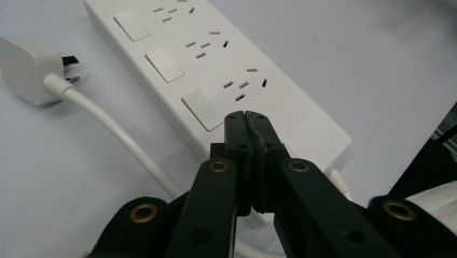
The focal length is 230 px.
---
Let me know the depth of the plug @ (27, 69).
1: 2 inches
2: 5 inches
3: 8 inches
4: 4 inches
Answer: 2
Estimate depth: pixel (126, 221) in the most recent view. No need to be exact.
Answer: 2 inches.
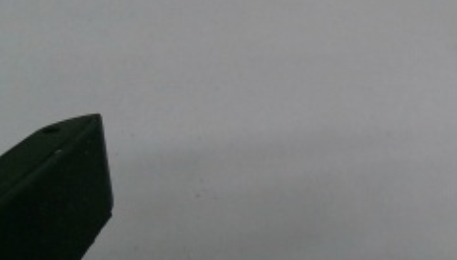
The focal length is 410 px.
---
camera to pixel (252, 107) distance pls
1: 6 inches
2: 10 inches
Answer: 1
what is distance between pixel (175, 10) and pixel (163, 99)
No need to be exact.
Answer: 2 inches.
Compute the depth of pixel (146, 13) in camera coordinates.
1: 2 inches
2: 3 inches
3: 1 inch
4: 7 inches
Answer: 4
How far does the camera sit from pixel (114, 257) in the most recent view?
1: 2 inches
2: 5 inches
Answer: 2
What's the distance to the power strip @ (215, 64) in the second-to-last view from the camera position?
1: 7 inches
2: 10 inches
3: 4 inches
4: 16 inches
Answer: 1
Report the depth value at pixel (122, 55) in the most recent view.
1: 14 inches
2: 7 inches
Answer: 2
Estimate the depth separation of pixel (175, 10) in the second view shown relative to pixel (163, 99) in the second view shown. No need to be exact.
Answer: 1 inch.
